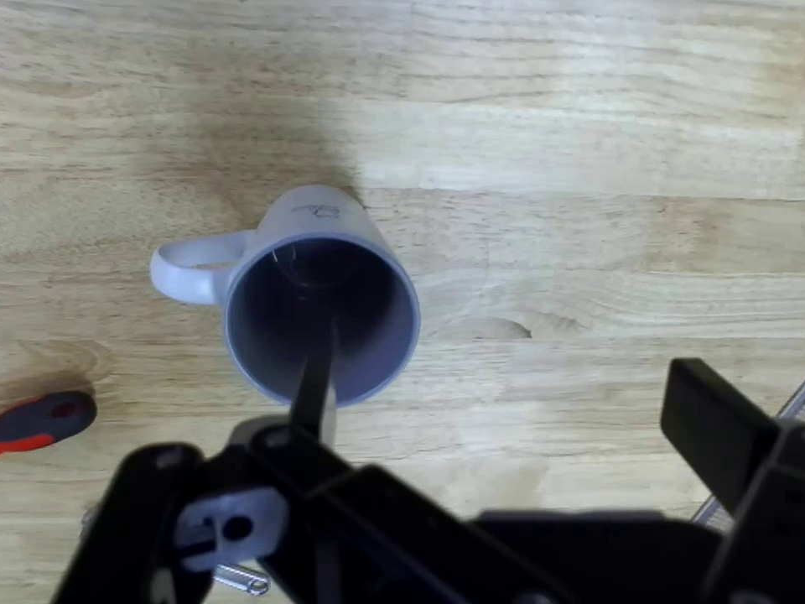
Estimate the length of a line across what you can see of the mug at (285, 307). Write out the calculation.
Actual span ≈ 8.1 cm
Endpoints: (227, 347), (385, 241)
Span in pixels = √((385 − 227)² + (347 − 241)²) = 190 px
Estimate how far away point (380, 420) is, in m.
0.439
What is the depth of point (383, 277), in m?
0.339
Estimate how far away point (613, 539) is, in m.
0.092
